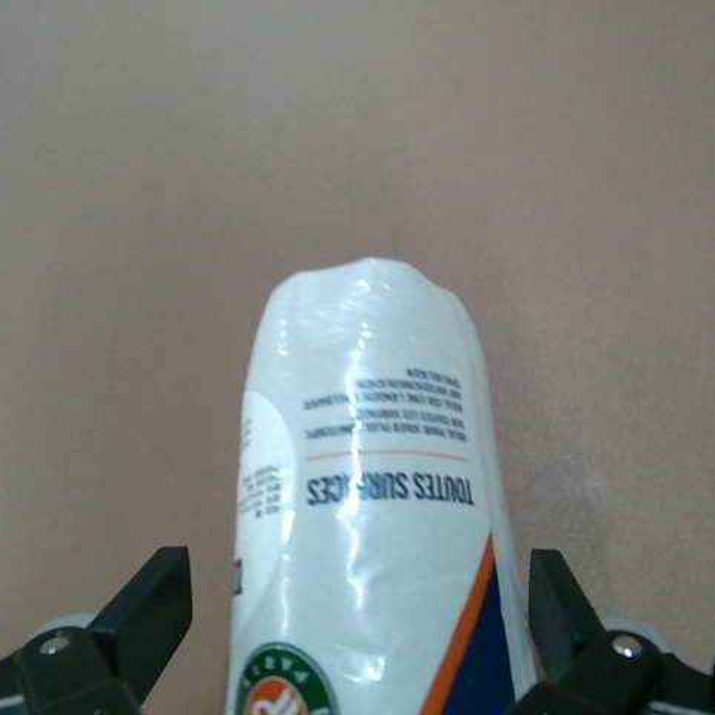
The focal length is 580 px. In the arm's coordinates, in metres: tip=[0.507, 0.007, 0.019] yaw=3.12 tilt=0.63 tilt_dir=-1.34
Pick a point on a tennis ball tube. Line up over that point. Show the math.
Tennis ball tube: at (370, 505)
Going straight down, the gripper lands at: (360, 582)
Gap right in the image ≈ 0.014 m
Gap up in the image ≈ 0.008 m
Image right, in the arm's axes = (cos(yaw), sin(yaw)) = (cos(3.12), sin(3.12)) = (-1.000, 0.022)
Image up, in the arm's axes = (-sin(yaw), cos(yaw)) = (-0.022, -1.000)
Move = gap right × image right + gap up × image up = 0.014 × (-1.000, 0.022) + 0.008 × (-0.022, -1.000) = (-0.014, -0.008) m
Target = tip + move = (0.507, 0.007) + (-0.014, -0.008) = (0.493, -0.001) m
Length of the move = √((-0.014)² + (-0.008)²) = 0.016 m
Already lined up (within 0.02 m)? 0.016 < 0.02, so yes
